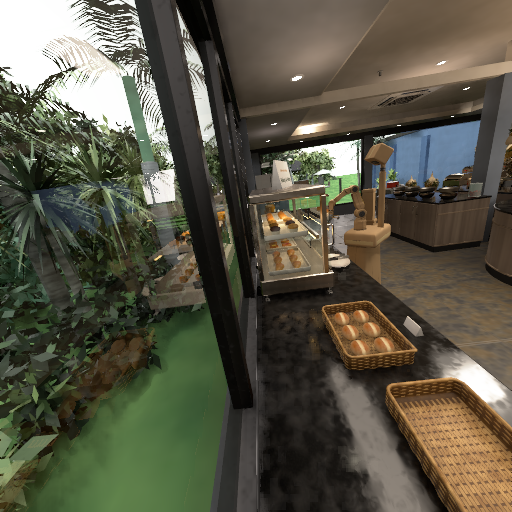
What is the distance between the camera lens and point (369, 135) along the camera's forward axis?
7098mm

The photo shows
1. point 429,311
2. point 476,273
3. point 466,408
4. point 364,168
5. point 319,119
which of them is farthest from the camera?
point 364,168

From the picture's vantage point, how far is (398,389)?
2.130ft

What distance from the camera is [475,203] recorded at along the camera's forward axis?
11.415 ft

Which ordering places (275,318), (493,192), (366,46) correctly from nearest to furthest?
1. (275,318)
2. (366,46)
3. (493,192)

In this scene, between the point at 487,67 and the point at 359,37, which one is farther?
the point at 487,67

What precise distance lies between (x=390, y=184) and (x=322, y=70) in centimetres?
533.7

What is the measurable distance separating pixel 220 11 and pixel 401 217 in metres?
4.462

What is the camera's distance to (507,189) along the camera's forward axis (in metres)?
3.700

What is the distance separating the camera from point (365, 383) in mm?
726

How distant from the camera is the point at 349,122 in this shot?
21.754 ft

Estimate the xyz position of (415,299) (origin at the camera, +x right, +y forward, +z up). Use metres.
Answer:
(1.883, 2.576, -0.514)

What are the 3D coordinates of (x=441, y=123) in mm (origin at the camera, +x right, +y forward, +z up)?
(5979, 7032, 4271)

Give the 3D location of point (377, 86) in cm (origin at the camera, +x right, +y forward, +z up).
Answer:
(174.6, 313.5, 243.6)

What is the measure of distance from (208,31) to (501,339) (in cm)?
315.0

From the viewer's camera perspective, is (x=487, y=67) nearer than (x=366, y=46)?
No

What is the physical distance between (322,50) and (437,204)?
115.08 inches

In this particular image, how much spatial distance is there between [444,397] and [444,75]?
4.399 m

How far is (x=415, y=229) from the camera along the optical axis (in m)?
4.068

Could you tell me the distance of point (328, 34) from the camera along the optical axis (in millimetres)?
1793

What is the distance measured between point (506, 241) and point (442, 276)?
72.9 centimetres

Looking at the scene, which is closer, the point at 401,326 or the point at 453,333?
the point at 401,326

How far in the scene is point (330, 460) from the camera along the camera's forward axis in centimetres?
54.6
